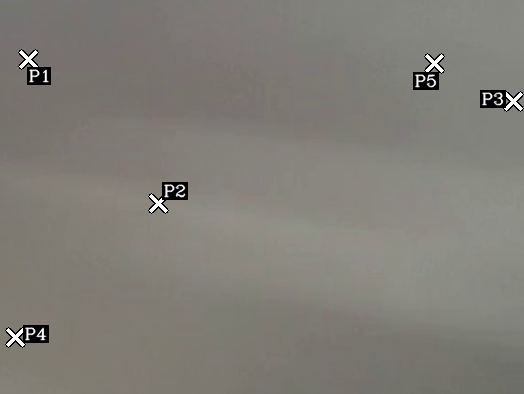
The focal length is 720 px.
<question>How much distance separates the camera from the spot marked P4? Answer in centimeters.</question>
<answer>Roughly 23.8 cm.</answer>
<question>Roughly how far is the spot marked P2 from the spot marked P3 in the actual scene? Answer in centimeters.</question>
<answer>Roughly 12.8 cm.</answer>
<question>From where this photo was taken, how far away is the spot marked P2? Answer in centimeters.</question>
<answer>Roughly 25.6 cm.</answer>
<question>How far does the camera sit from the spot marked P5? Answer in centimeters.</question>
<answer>Roughly 26.6 cm.</answer>
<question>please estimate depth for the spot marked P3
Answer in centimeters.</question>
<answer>Roughly 25.3 cm.</answer>
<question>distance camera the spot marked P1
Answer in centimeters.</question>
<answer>Roughly 30.5 cm.</answer>
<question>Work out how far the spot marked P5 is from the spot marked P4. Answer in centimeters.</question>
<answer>Roughly 17.8 cm.</answer>
